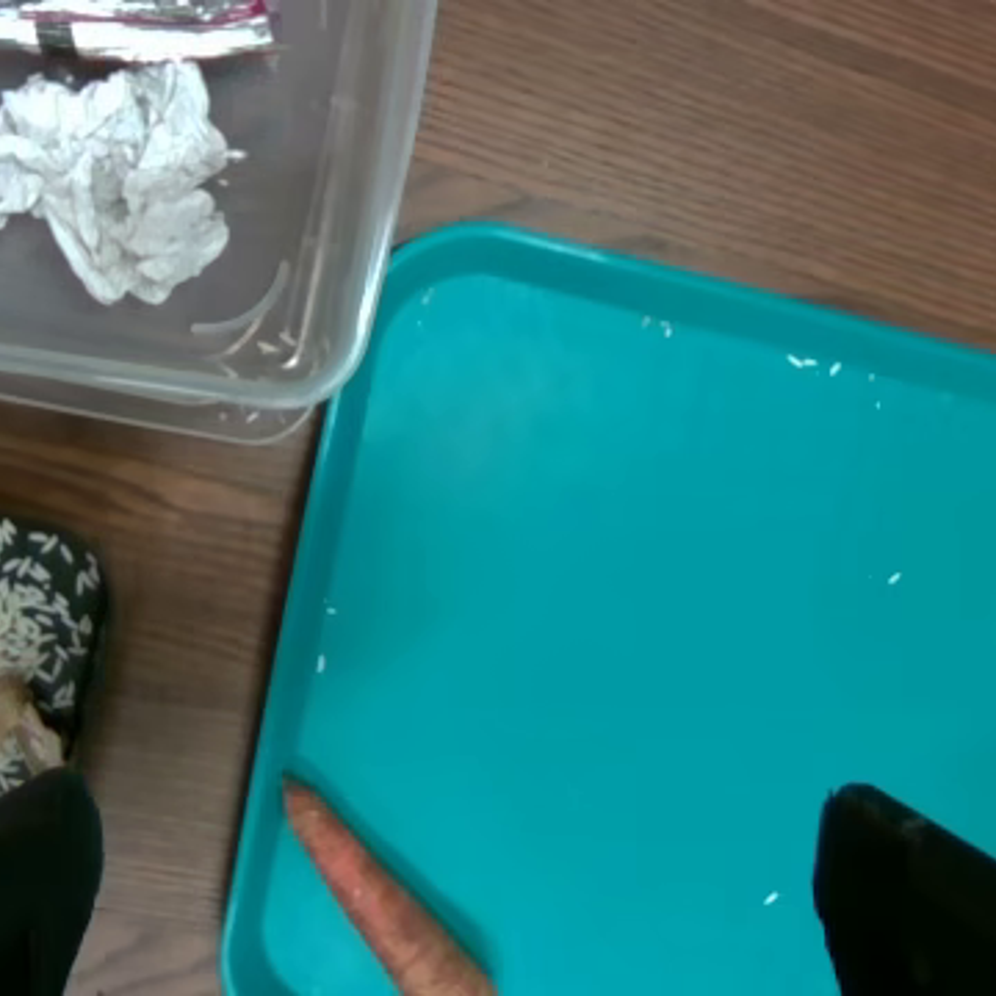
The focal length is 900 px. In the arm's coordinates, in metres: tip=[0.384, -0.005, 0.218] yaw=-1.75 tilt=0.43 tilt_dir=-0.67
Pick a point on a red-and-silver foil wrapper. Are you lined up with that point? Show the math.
Red-and-silver foil wrapper: pixel (178, 40)
Where the gripper would land: (325, 549)
Error right in the image ≈ -0.044 m
Error up in the image ≈ 0.151 m
Image right, in the arm's axes = (cos(yaw), sin(yaw)) = (cos(-1.75), sin(-1.75)) = (-0.178, -0.984)
Image up, in the arm's axes = (-sin(yaw), cos(yaw)) = (0.984, -0.178)
Move = error right × image right + error up × image up = -0.044 × (-0.178, -0.984) + 0.151 × (0.984, -0.178) = (0.156, 0.016) m
Goal = tip + move = (0.384, -0.005) + (0.156, 0.016) = (0.540, 0.011) m
Distance to move = √(0.156² + 0.016²) = 0.157 m
Lined up (within 0.02 m)? 0.157 ≥ 0.02, so no
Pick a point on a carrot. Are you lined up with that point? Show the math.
Carrot: pixel (408, 950)
Where the gripper would land: (325, 549)
Error right in the image ≈ 0.026 m
Error up in the image ≈ -0.138 m
Image right, in the arm's axes = (cos(yaw), sin(yaw)) = (cos(-1.75), sin(-1.75)) = (-0.178, -0.984)
Image up, in the arm's axes = (-sin(yaw), cos(yaw)) = (0.984, -0.178)
Move = error right × image right + error up × image up = 0.026 × (-0.178, -0.984) + (-0.138) × (0.984, -0.178) = (-0.140, -0.001) m
Goal = tip + move = (0.384, -0.005) + (-0.140, -0.001) = (0.244, -0.006) m
Distance to move = √((-0.140)² + (-0.001)²) = 0.140 m
Lined up (within 0.02 m)? 0.140 ≥ 0.02, so no
